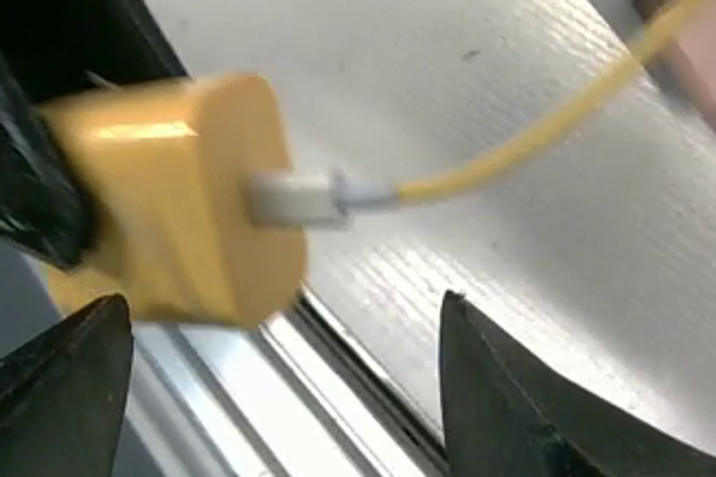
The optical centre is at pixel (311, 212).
<question>Relative to the gripper's fingertips, what are the x, y and z of the yellow plug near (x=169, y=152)? Camera axes x right, y down, z forward; units cm.</question>
<answer>(-1.7, -2.8, -1.5)</answer>
